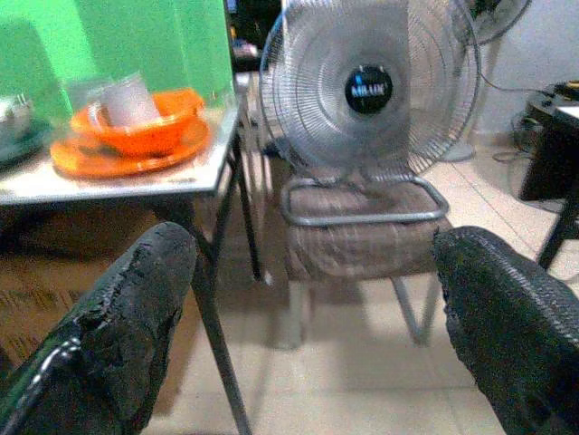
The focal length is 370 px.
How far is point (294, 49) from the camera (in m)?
0.720
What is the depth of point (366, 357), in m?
0.913
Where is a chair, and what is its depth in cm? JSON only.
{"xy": [363, 231], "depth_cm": 76.6}
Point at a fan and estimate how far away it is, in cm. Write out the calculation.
Pixel: (372, 90)
Opposite edges: (264, 112), (470, 112)
Span in pixels = 470 - 264 = 206 px
Physical span ≈ 41.3 cm
Depth = focal length · physical span / span in pixels = 370 · 41.3 / 206 = 74.2 cm
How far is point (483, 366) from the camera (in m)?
0.078
